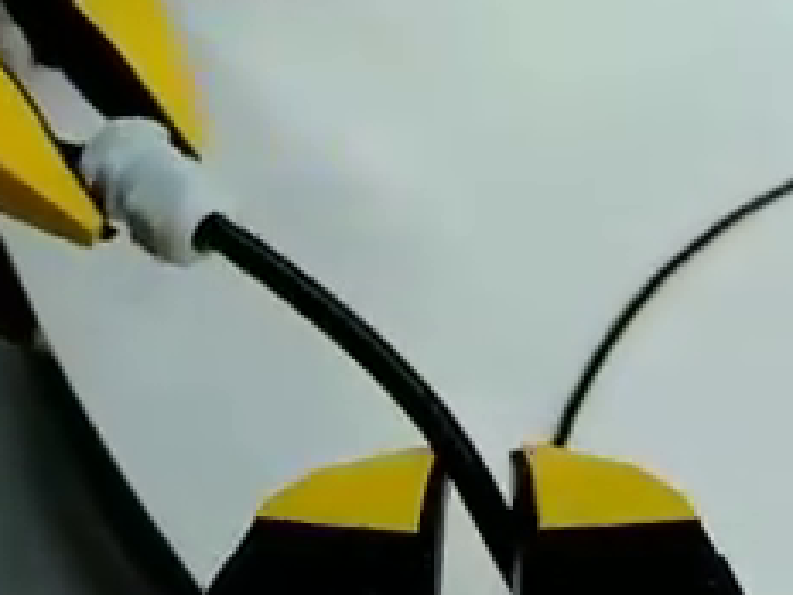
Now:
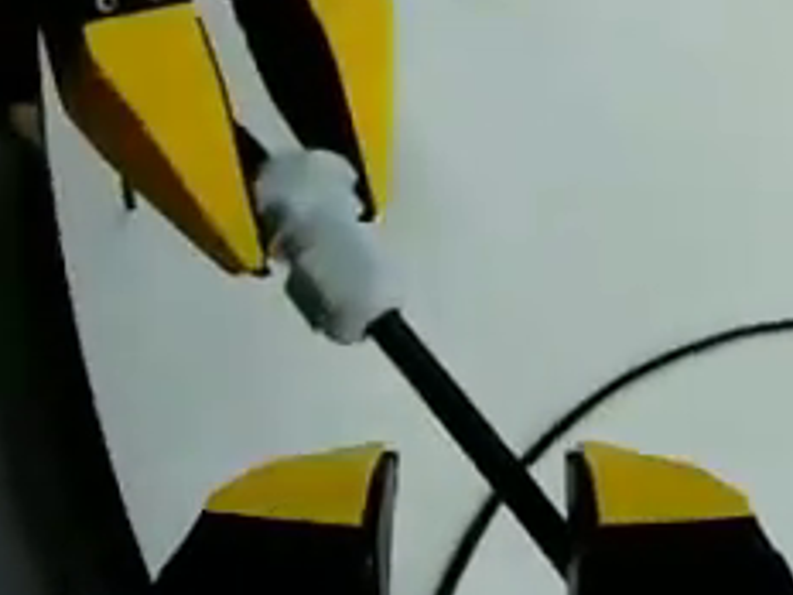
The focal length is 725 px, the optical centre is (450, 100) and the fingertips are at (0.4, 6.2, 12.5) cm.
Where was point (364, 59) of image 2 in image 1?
[145, 42]
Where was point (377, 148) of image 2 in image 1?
[180, 105]
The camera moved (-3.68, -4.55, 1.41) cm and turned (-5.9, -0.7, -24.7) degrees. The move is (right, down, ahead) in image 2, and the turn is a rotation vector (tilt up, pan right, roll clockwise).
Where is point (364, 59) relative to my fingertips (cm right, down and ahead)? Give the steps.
Same point in image 1: (145, 42)
Lens distortion: large, but it has little effect on this depth
Corrected for the turn = (145, 42) rotated by (5.9, 0.7, 24.7) degrees = (217, -155)
Disparity in y = -155 - 59 = -214 px
Pixels from centre = -155 - 100 = -255 px
Depth = (focal length × move down - pixels from centre × move ahead) / disparity = (725 × (-4.55) - (-255) × 1.41) / (-214) = (-3298.75 - (-359.55)) / (-214) = -2939.2 / (-214) = 13.7 cm
Right of the camera = (x - centre x) × depth / focal length = (364 - 450) × 13.7 / 725 = -1.6 cm
Down from the camera = (y - centre y) × depth / focal length = (59 - 100) × 13.7 / 725 = -0.8 cm
From the fingertips = (right, down, depth) - fingertips = (-1.6, -0.8, 13.7) - (0.4, 6.2, 12.5) = (-2.0, -7.0, 1.2) cm
Between the fingers? no
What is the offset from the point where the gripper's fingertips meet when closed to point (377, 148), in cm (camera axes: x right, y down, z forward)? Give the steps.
Same point in image 1: (180, 105)
Lens distortion: small
Corrected for the turn = (180, 105) rotated by (5.9, 0.7, 24.7) degrees = (225, -80)
Disparity in y = -80 - 148 = -228 px
Pixels from centre = -80 - 100 = -180 px
Depth = (focal length × move down - pixels from centre × move ahead) / disparity = (725 × (-4.55) - (-180) × 1.41) / (-228) = (-3298.75 - (-253.8)) / (-228) = -3044.95 / (-228) = 13.4 cm
Right of the camera = (x - centre x) × depth / focal length = (377 - 450) × 13.4 / 725 = -1.3 cm
Down from the camera = (y - centre y) × depth / focal length = (148 - 100) × 13.4 / 725 = 0.9 cm
From the fingertips = (right, down, depth) - fingertips = (-1.3, 0.9, 13.4) - (0.4, 6.2, 12.5) = (-1.7, -5.3, 0.9) cm
Between the fingers? no
